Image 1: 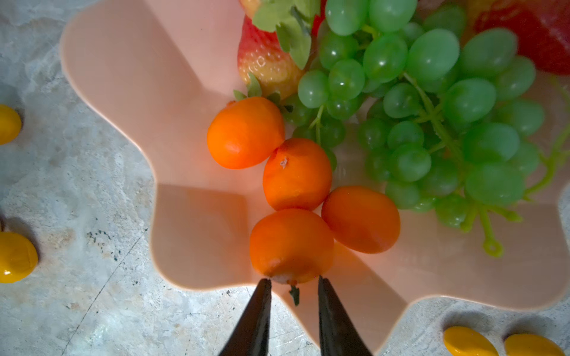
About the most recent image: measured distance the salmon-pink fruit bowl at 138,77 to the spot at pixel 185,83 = 0.9 in
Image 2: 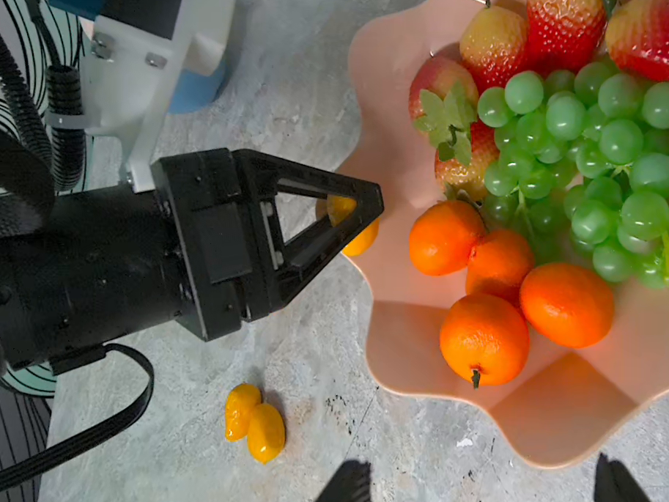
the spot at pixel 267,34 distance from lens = 18.9 in
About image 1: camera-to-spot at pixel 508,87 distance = 3.5 in
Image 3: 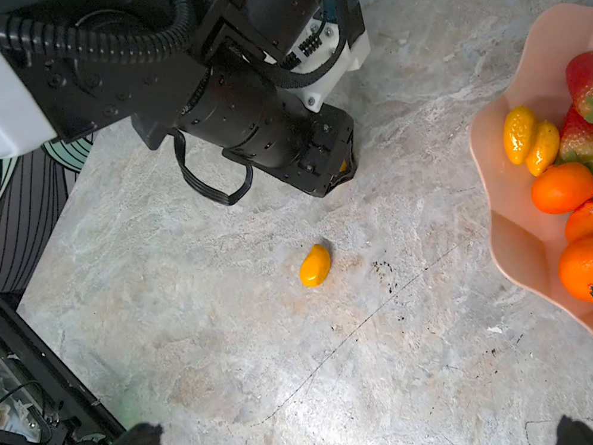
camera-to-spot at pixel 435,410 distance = 12.9 in
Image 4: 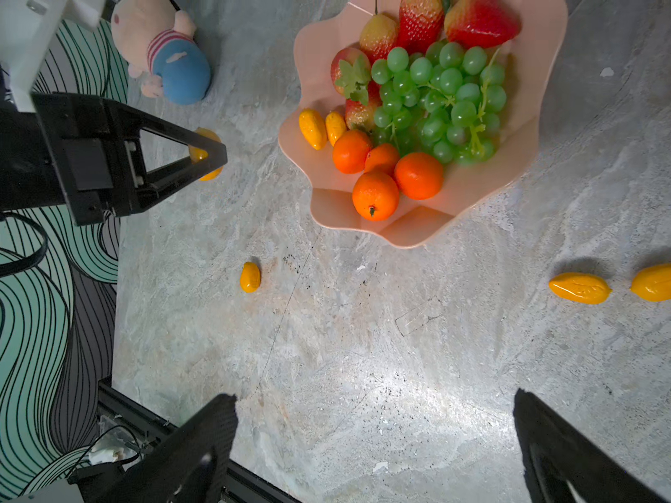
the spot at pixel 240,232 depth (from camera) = 17.4 in
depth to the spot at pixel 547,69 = 7.0 in
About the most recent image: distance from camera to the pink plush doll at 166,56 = 17.0 in
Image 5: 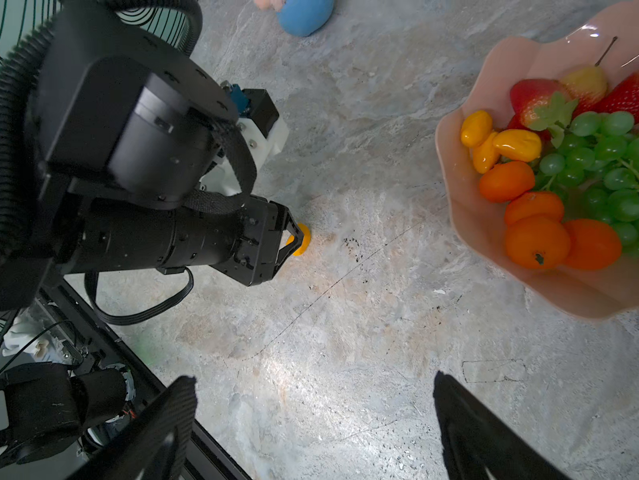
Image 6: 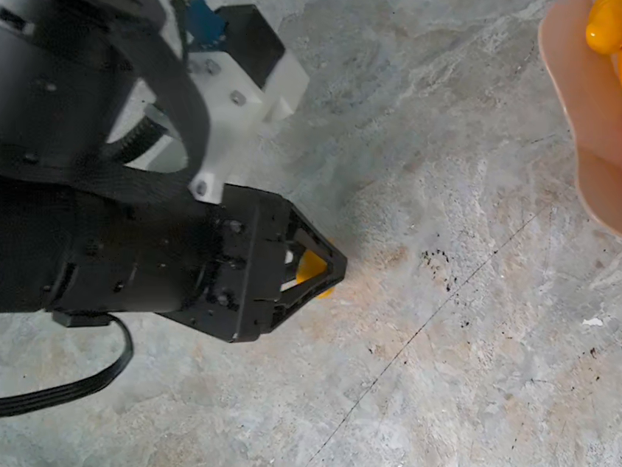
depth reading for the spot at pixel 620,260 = 10.1 in
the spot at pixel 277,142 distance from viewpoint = 16.6 in
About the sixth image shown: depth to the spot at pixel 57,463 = 18.8 in
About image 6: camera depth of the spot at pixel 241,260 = 9.7 in
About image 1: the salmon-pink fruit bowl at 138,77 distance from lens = 3.8 in
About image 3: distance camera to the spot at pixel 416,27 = 15.6 in
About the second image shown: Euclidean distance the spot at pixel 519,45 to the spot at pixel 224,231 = 6.5 in
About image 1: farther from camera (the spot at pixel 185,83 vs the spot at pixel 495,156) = the spot at pixel 185,83
